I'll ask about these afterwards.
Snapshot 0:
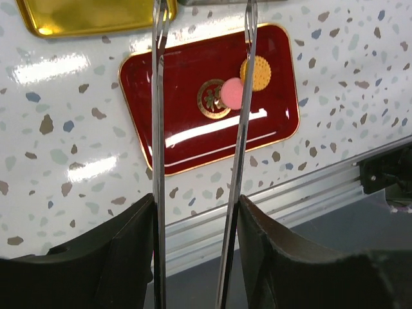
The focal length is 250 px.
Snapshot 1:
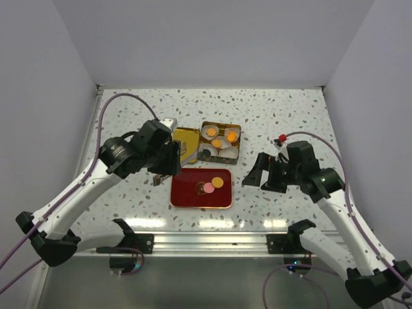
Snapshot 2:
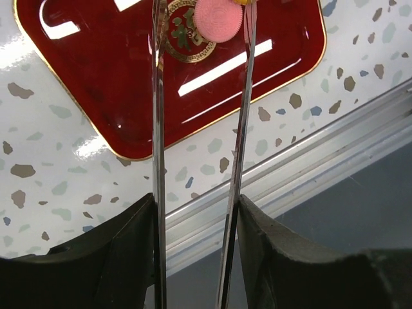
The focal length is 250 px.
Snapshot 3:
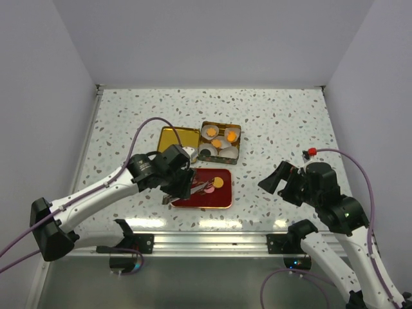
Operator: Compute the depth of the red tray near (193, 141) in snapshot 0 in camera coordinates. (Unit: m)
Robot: approximately 0.371 m
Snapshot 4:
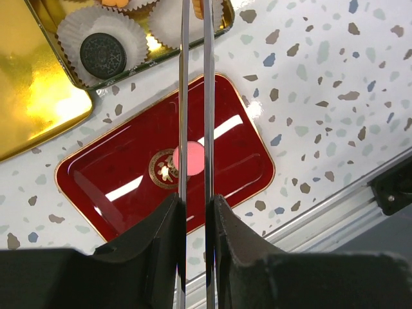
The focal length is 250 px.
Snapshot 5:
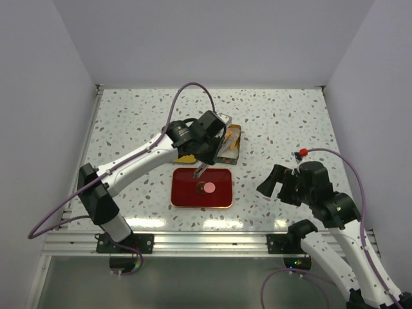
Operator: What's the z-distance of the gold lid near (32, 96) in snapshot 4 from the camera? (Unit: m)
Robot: approximately 0.279 m
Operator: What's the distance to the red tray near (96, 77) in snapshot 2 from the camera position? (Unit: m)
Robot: approximately 0.230 m
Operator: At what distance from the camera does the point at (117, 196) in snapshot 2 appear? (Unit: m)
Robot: approximately 0.285 m
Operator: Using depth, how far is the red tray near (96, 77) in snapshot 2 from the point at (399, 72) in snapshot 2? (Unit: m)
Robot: approximately 0.348 m
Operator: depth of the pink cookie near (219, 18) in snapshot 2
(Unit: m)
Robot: approximately 0.225 m
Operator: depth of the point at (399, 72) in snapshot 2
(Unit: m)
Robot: approximately 0.305 m
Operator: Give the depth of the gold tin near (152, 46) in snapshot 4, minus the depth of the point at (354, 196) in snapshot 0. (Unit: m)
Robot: -0.203 m
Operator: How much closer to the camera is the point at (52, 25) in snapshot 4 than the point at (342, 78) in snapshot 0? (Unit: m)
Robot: 0.158 m
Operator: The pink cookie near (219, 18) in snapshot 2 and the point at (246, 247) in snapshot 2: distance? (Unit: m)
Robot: approximately 0.201 m
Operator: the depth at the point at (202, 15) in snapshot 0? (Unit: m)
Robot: approximately 0.332 m
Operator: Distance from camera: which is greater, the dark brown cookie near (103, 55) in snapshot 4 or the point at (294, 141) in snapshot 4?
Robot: the point at (294, 141) in snapshot 4
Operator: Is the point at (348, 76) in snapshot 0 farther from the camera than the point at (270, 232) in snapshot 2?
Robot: yes
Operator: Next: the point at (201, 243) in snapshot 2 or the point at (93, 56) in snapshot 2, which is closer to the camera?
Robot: the point at (93, 56) in snapshot 2
